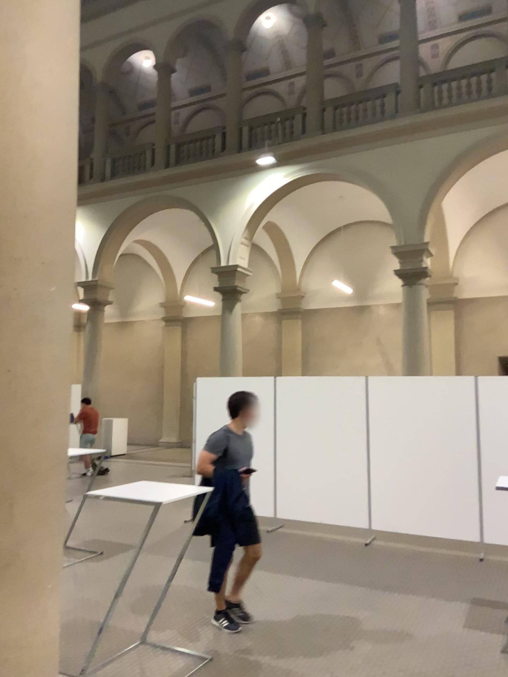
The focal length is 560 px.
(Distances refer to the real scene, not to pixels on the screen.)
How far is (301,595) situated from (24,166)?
3.85 meters

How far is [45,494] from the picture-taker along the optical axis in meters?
2.45

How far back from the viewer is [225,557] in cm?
402

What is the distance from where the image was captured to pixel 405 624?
4113 millimetres

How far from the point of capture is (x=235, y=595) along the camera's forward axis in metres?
4.14

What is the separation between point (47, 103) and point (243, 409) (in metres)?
2.47

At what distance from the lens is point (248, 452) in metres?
4.24

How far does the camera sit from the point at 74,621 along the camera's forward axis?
4.12 meters

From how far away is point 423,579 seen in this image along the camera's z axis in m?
4.87

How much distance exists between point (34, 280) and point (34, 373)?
16.1 inches

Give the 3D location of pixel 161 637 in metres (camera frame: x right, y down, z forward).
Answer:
(-0.63, 2.12, 3.88)

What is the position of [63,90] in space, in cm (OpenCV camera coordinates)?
(-90, -114, 265)

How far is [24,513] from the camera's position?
2385 millimetres

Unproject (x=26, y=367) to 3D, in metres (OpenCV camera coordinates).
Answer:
(-0.98, 0.16, 2.44)

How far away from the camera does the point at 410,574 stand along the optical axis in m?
4.98
